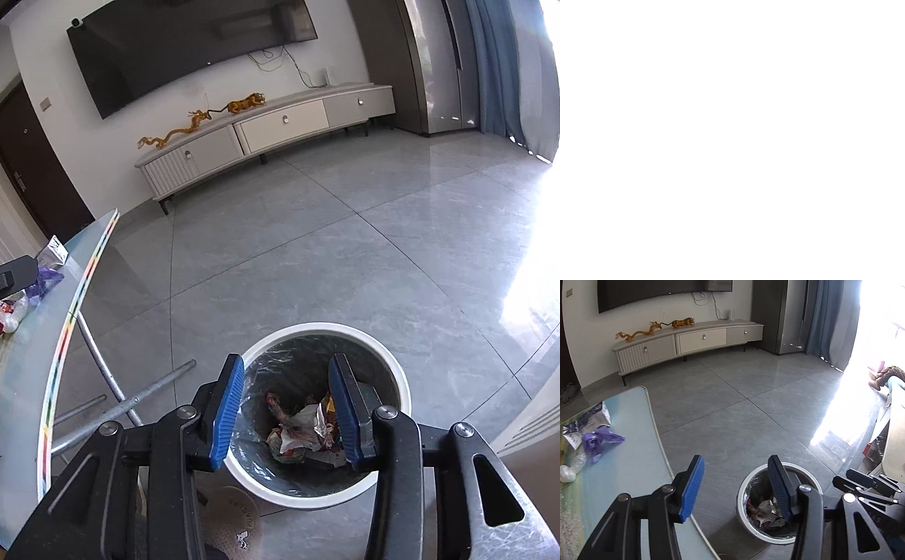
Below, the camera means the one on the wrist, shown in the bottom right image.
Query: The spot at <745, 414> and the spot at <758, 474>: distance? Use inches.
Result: 23.9 in
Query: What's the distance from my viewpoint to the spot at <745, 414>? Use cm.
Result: 100.3 cm
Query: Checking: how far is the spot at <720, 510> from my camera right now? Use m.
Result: 0.565 m
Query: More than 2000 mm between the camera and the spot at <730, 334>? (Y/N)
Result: N
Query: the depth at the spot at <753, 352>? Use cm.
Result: 191.9 cm
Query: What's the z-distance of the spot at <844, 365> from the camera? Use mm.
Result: 1726 mm
